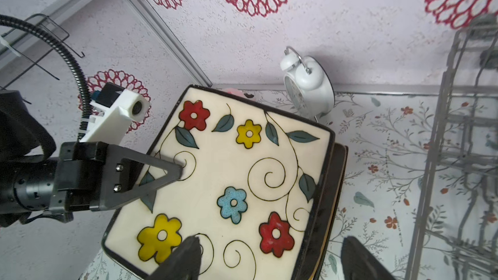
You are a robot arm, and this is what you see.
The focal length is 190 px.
Choose right or left: where is the rack at [483, 244] relative to the white alarm clock at [309, 87] in the photo?
A. left B. right

B

vertically in the picture, does the white alarm clock at [309, 87] go down or up to reach the rack at [483, 244]?
A. down B. up

A

